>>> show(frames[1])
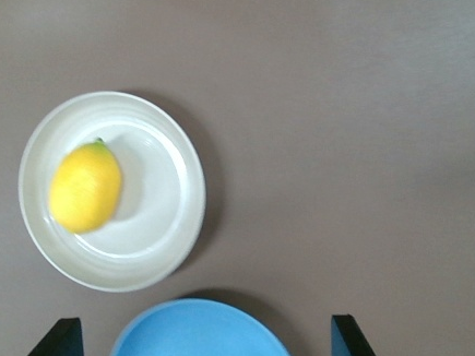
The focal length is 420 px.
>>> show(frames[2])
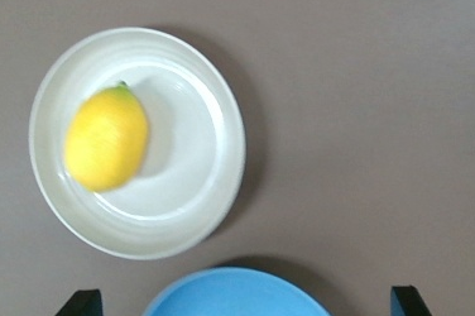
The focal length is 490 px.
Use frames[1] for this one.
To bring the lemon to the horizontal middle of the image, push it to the right.
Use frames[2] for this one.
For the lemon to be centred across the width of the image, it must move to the right.
